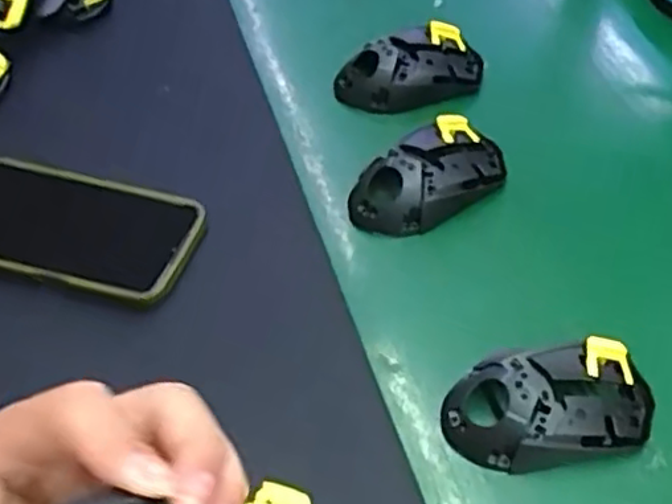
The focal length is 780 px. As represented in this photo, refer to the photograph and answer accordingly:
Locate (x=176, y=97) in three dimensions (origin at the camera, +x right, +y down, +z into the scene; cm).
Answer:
(-11.8, -11.7, 60.8)

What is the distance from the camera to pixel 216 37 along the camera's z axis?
0.642 m

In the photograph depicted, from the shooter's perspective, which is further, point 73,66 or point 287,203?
point 73,66

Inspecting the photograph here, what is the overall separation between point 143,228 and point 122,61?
7.32 inches

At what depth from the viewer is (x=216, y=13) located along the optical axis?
2.169 feet

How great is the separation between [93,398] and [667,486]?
0.313 metres

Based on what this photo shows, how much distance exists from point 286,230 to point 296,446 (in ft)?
0.513

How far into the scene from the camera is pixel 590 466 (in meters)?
0.419

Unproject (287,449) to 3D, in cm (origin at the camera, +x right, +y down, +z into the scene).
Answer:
(-2.4, 10.4, 42.0)

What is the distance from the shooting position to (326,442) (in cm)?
42.2

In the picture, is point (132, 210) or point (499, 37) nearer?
point (132, 210)

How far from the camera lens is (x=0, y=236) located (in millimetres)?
521

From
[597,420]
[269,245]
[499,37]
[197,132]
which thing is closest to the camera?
[597,420]

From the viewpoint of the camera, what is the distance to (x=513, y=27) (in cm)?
124.8

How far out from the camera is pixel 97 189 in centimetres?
54.0

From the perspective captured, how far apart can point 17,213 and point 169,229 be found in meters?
0.100

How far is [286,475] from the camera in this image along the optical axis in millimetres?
412

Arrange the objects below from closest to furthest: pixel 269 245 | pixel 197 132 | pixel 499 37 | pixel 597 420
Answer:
pixel 597 420 → pixel 269 245 → pixel 197 132 → pixel 499 37

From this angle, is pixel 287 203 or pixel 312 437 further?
pixel 287 203

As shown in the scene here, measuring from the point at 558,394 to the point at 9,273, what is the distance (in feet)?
1.134

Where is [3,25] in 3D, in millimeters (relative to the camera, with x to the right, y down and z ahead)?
(-242, -167, 611)

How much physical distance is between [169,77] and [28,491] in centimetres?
41.2

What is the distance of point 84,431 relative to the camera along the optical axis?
0.238m
